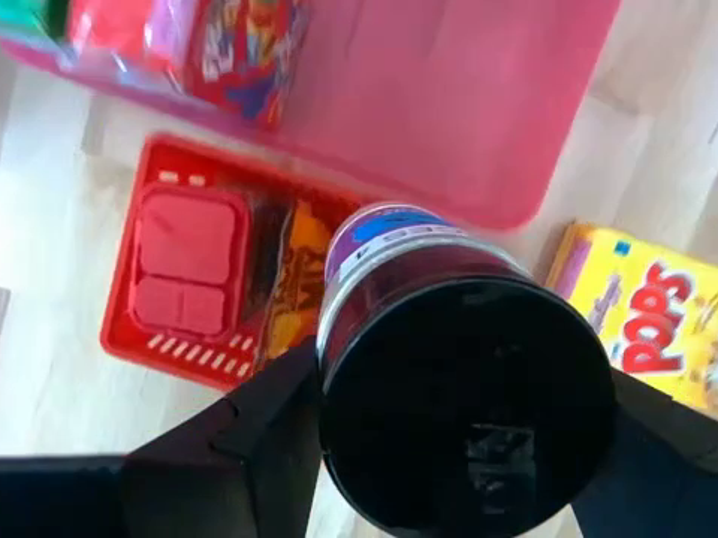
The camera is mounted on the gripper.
depth order the brown packet near 293,260 vs the small spice jar near 422,277 - farther: the brown packet
the point at 362,377 compared to the red basket near 157,353, nearer: the point at 362,377
distance from camera to the point at 587,236: 23.5 cm
the point at 637,492 distance to camera: 6.6 cm
farthest of the point at 436,362 and the point at 35,130: the point at 35,130
the point at 344,48-the point at 69,342 closer to camera: the point at 344,48
Distance (the point at 587,236, the brown packet near 293,260): 14.5 cm
